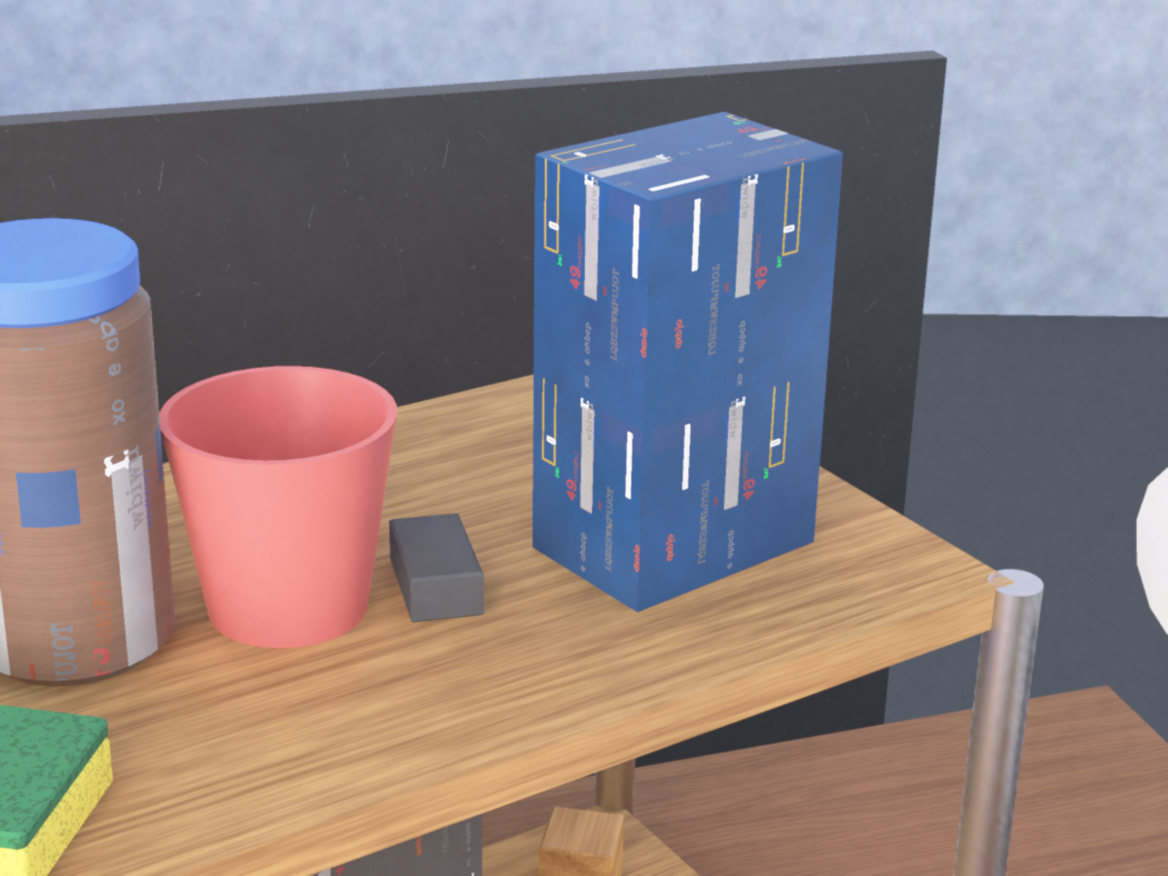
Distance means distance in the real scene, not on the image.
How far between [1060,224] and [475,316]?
266.2 centimetres

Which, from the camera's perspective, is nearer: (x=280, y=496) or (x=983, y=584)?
(x=280, y=496)

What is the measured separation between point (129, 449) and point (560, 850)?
1.291 ft

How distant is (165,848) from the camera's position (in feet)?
2.03

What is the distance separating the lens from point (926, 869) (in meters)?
1.06

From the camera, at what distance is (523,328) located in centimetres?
133.5

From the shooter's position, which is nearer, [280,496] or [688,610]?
[280,496]

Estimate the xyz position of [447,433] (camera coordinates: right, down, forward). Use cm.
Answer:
(-5.9, -0.2, 88.9)

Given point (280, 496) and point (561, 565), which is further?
point (561, 565)

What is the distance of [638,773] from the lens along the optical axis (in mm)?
1138

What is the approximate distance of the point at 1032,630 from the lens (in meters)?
0.78

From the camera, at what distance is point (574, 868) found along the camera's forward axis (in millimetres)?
988

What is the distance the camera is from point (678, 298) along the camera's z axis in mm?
708

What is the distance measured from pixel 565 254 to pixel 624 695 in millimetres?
158

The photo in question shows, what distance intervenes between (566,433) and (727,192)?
0.369 feet

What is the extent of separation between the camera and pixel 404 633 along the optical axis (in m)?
0.74

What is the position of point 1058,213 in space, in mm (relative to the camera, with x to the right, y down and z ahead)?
(877, -415, 3778)
